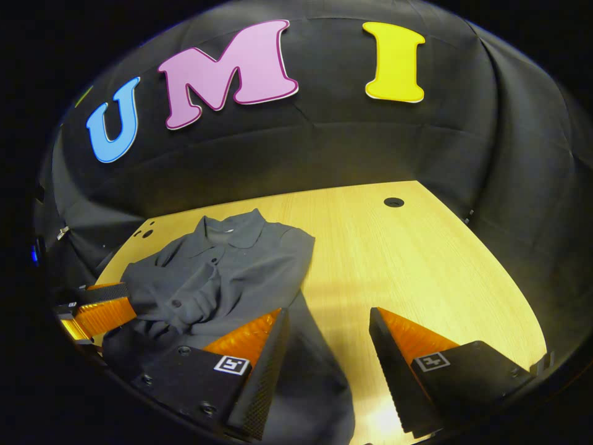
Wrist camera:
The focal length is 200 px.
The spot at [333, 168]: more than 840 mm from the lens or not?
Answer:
No
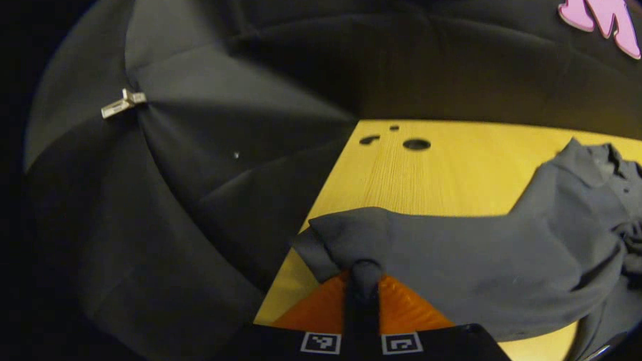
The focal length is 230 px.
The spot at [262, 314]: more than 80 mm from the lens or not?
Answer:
Yes
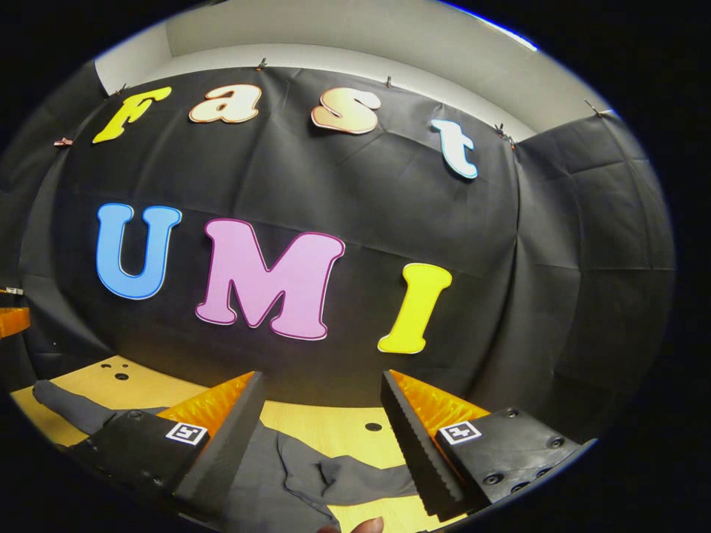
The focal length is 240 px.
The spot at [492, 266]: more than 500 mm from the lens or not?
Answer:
Yes
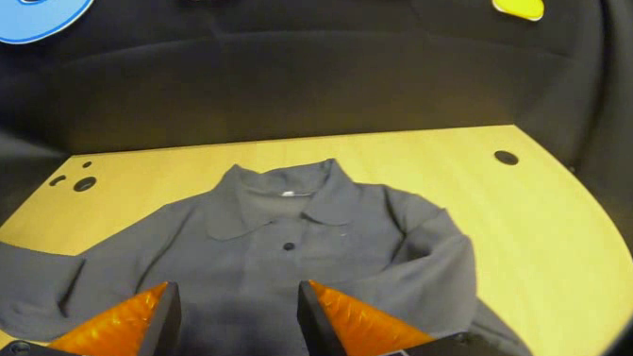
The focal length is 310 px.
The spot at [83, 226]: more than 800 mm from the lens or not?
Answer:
No
